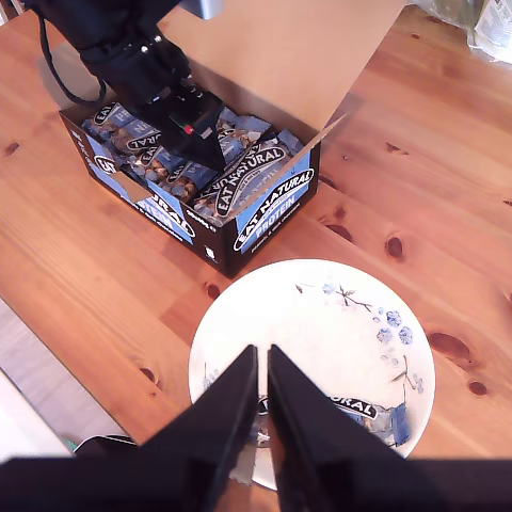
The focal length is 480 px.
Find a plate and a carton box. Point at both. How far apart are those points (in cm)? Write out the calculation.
Plate: pixel (338, 322), depth ~ 43.6 cm
Carton box: pixel (282, 59), depth ~ 48.1 cm
Gap in the image plane ~ 26.0 cm
Depth gap = 48.1 - 43.6 = 4.5 cm
Straight-line distance = sqrt(gap in the image plane**2 + depth gap**2) = sqrt(26.0**2 + 4.5**2) = 26.4 cm
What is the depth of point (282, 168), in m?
0.426
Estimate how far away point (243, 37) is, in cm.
50.2
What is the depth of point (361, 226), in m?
0.503
